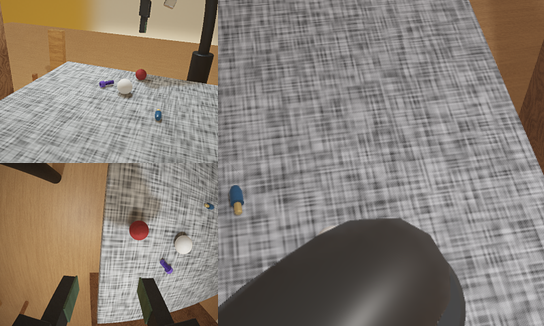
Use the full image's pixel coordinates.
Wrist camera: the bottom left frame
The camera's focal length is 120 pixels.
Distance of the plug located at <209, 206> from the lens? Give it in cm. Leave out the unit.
22.5
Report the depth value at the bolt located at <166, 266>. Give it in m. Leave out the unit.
0.259
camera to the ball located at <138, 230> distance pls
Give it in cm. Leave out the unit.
19.7
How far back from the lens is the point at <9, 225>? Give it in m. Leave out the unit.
0.841
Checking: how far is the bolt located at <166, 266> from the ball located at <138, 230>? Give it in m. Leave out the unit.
0.127
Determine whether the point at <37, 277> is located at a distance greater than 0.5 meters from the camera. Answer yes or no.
yes
